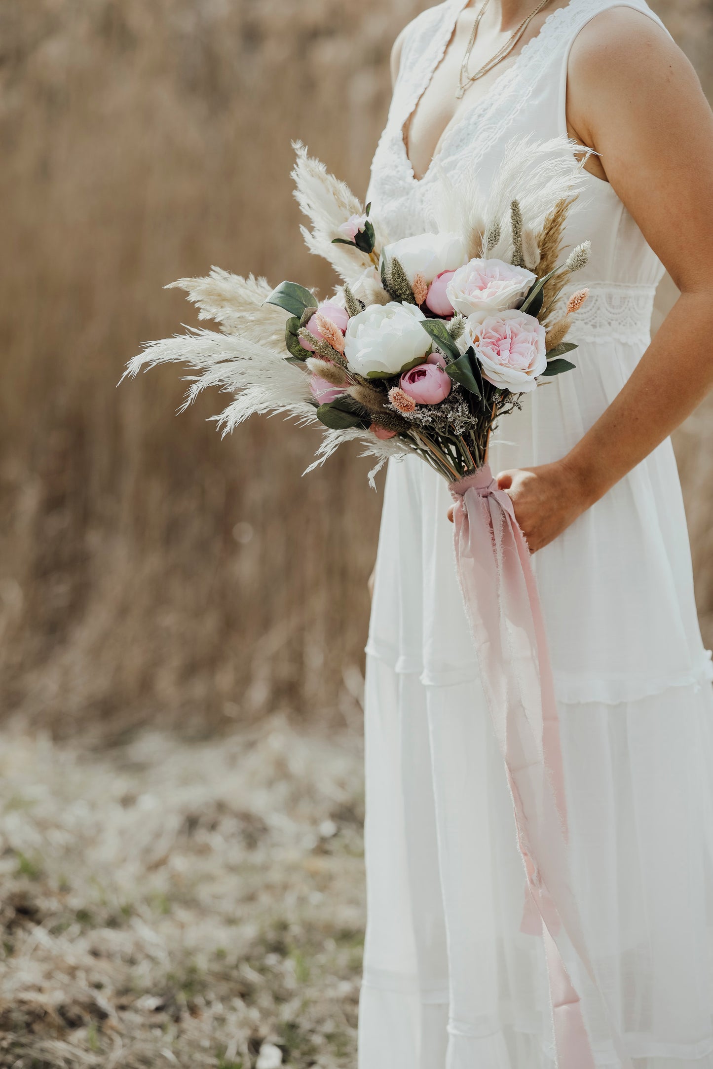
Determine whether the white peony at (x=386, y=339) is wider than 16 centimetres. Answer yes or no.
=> no
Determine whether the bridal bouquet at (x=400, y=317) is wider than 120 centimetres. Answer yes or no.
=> no
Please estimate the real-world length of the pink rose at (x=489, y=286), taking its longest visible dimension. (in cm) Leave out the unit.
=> 9.5
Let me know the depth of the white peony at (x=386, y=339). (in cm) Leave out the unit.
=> 156.4
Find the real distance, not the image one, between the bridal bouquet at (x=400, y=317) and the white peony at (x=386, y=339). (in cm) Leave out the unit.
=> 3.3
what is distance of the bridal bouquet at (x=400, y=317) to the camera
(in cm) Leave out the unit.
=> 158.0
